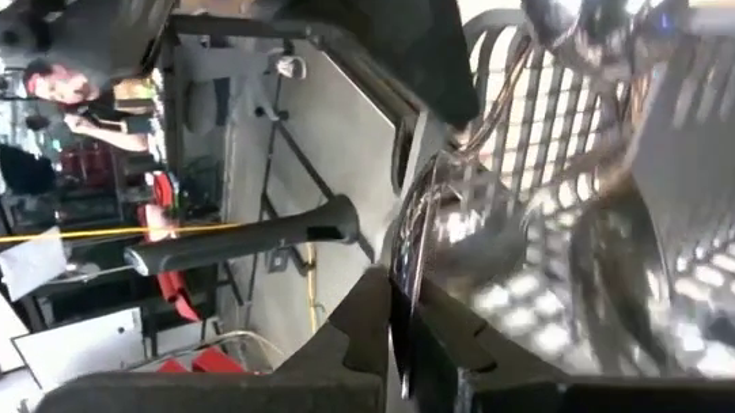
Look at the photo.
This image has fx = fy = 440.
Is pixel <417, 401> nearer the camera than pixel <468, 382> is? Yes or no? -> No
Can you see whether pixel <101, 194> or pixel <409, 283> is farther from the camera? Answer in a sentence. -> Pixel <101, 194> is more distant.
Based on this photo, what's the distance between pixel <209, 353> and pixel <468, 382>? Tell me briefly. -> About 4.00 m apart.
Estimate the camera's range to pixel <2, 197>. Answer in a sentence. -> It's roughly 2.91 m from the lens.
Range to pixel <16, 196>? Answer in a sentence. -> The camera is 2.95 m from pixel <16, 196>.
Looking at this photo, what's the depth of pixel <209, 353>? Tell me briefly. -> Somewhere near 3.62 m.
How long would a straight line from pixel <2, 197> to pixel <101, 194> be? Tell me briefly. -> Estimated: 0.60 m.
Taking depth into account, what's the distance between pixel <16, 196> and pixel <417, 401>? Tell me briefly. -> 3.77 m
